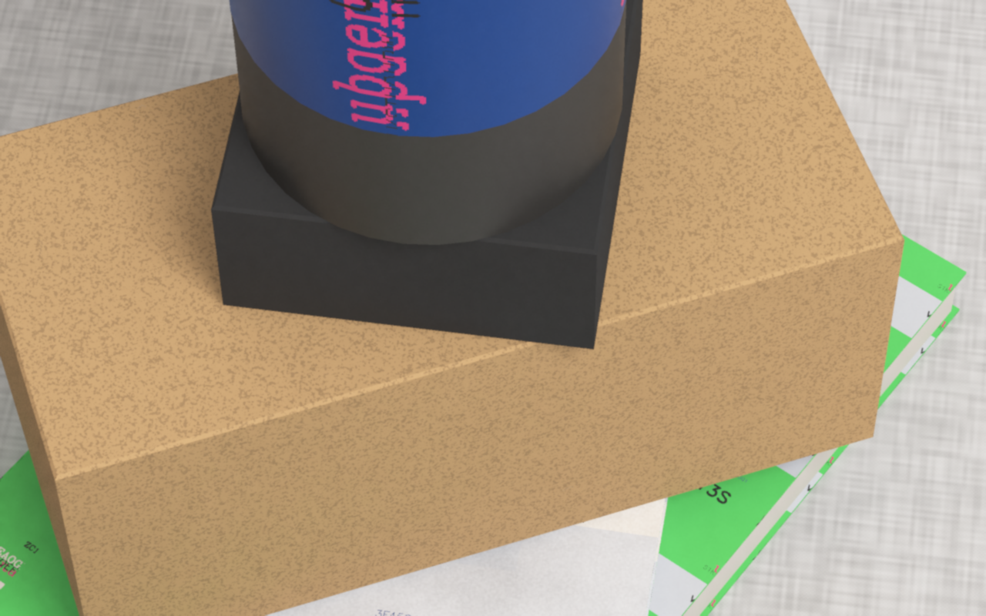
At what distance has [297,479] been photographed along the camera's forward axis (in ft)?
2.67

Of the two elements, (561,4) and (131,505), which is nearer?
(561,4)

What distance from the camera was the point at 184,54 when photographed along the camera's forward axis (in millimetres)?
1003

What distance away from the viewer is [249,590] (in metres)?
0.85

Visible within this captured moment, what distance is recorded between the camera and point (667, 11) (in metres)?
0.85

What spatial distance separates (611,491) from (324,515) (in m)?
0.08

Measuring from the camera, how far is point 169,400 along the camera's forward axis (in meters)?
0.79

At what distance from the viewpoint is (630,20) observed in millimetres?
802

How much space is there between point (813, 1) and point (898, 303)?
0.12 m

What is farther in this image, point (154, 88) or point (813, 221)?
point (154, 88)

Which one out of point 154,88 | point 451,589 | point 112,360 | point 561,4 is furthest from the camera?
point 154,88

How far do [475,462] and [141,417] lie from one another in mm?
90

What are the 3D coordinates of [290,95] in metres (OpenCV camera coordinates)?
(-0.043, -0.046, 0.740)

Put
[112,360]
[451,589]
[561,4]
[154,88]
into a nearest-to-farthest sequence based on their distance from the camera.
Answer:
1. [561,4]
2. [112,360]
3. [451,589]
4. [154,88]

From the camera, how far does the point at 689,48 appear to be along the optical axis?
848mm

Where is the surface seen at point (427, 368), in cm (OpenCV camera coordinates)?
(-1.5, 1.4, 79.6)

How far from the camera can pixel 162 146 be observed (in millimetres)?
832

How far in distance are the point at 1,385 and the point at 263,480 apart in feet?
0.50

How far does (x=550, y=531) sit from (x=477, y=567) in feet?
0.07

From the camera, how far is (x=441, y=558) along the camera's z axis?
866mm

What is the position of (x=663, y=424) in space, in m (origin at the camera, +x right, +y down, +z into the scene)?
(0.042, 0.029, 0.849)

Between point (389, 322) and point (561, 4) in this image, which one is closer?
point (561, 4)

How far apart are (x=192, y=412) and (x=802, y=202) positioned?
0.15 m
